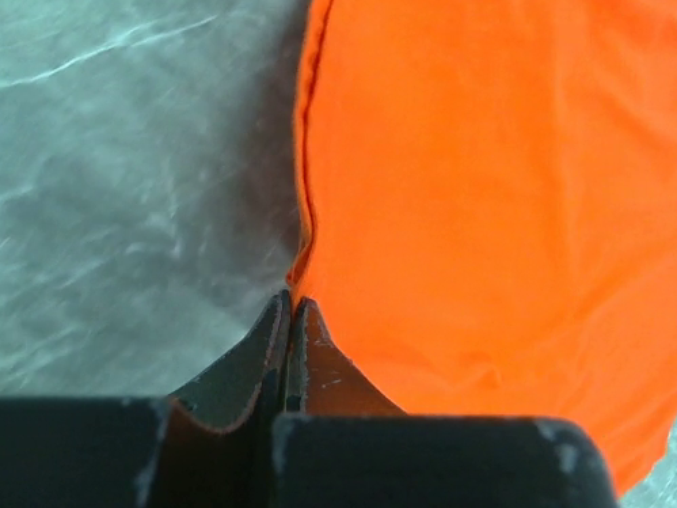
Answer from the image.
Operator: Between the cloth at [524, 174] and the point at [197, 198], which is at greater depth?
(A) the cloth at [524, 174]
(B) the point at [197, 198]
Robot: A
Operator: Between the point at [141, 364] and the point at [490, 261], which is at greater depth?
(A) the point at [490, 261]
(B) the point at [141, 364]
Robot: A
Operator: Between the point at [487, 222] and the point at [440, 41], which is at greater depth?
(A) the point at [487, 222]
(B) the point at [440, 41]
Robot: A
